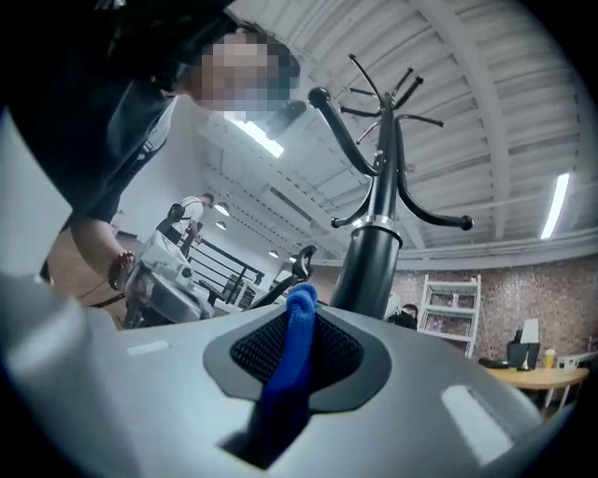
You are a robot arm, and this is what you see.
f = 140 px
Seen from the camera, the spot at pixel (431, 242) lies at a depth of 2.54 metres.
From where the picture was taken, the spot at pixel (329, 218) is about 3.45 metres away.
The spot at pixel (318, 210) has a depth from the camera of 3.32 metres.
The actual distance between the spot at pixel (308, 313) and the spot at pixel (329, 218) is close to 3.46 metres.
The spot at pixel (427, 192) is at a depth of 1.76 metres.
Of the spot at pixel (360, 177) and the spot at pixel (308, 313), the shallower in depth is the spot at pixel (308, 313).
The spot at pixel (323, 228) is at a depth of 3.78 metres.
